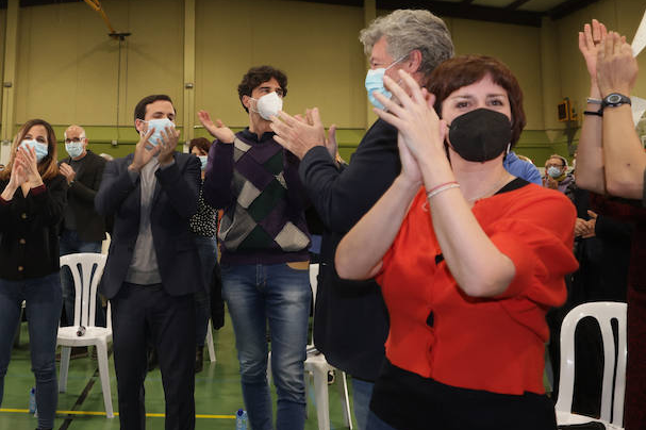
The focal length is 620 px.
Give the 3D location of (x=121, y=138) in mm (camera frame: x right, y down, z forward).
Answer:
(-4997, -1862, 14556)

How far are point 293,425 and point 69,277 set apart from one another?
3407mm

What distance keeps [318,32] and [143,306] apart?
13962mm

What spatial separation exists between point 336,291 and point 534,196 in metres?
0.69

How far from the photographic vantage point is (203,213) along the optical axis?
3.20 m

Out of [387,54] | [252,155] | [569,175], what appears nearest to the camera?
[387,54]

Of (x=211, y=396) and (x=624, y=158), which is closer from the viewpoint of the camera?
(x=624, y=158)

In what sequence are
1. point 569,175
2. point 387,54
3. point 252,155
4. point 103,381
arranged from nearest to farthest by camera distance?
point 387,54 < point 252,155 < point 103,381 < point 569,175

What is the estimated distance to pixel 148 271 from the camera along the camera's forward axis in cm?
263

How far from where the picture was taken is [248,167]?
8.33 ft

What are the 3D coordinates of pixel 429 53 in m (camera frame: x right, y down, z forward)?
(0.25, -0.40, 1.57)

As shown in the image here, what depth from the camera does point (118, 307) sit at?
2660mm

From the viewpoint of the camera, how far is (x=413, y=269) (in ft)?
4.01

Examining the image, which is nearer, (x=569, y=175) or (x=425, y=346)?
(x=425, y=346)

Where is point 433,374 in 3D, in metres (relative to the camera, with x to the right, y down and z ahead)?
(0.18, 0.27, 1.21)

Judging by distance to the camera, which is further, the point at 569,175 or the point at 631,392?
the point at 569,175

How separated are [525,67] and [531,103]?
0.93 m

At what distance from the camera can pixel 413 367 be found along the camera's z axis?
4.07ft

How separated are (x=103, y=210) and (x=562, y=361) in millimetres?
1976

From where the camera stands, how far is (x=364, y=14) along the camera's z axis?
51.4 feet

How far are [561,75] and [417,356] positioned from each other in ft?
55.5

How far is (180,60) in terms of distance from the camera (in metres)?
14.7

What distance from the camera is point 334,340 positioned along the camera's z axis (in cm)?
176
